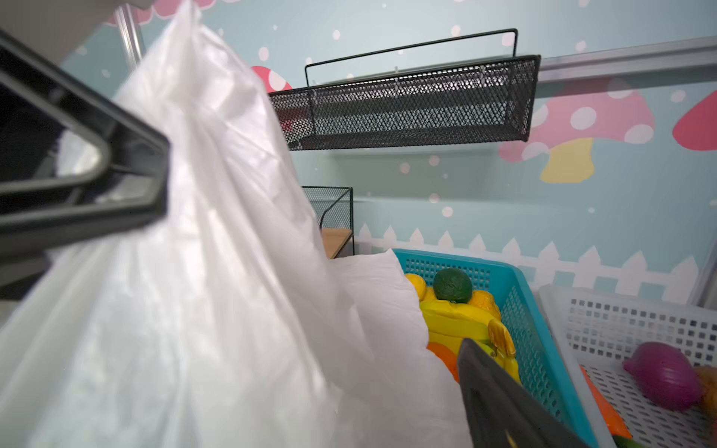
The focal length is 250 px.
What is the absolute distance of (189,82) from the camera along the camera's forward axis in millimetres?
64

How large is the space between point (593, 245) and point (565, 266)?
0.05m

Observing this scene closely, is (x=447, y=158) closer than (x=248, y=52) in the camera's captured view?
Yes

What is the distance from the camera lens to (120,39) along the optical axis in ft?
2.13

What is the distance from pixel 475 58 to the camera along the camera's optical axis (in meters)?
0.43

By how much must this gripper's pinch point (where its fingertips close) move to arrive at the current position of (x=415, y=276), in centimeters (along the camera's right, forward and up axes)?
(12.2, 39.1, -6.2)

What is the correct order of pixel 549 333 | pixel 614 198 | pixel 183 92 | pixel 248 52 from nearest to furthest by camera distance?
pixel 183 92, pixel 549 333, pixel 614 198, pixel 248 52

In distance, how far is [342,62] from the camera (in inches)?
19.92

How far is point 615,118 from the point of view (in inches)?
15.06

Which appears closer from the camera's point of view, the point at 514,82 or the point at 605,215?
the point at 514,82

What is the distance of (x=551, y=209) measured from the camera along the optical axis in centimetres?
44.5

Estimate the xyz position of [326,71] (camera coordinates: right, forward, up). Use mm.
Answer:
(-54, 520, 277)

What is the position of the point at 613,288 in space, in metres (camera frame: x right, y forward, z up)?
(0.463, 0.443, -0.124)

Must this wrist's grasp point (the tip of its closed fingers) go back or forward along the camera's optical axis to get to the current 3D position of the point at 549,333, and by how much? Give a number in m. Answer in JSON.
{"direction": "forward", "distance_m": 0.241}

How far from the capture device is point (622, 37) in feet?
1.17

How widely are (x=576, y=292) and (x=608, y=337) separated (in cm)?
7.6

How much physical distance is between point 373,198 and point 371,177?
0.141 ft

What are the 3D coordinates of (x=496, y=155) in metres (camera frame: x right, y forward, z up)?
(0.262, 0.456, 0.100)

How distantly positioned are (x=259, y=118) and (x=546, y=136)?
50.8 cm

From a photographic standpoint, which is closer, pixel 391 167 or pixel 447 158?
pixel 447 158

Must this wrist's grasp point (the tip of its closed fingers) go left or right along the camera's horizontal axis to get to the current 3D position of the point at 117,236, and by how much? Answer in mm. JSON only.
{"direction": "left", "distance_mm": 45}

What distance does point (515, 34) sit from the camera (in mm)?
368

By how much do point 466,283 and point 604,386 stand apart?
0.709 ft

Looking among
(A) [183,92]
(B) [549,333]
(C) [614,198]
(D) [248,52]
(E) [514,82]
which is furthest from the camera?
(D) [248,52]

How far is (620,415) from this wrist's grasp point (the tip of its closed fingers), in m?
0.41

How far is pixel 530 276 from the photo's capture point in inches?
19.23

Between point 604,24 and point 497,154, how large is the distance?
0.681ft
